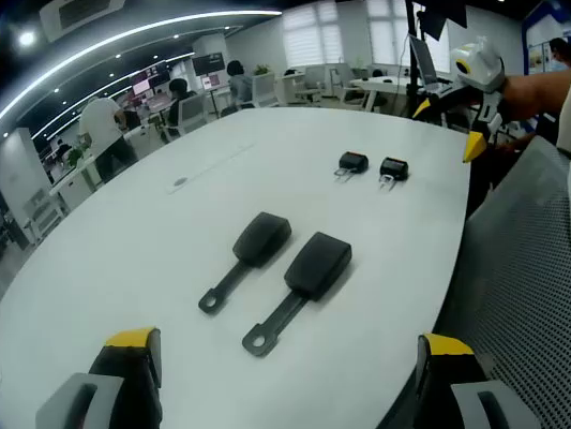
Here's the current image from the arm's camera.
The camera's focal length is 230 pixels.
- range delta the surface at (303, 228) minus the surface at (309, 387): 14.3 cm
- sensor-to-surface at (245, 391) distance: 14.8 cm
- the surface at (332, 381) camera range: 15.0 cm
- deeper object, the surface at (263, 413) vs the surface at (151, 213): the surface at (151, 213)
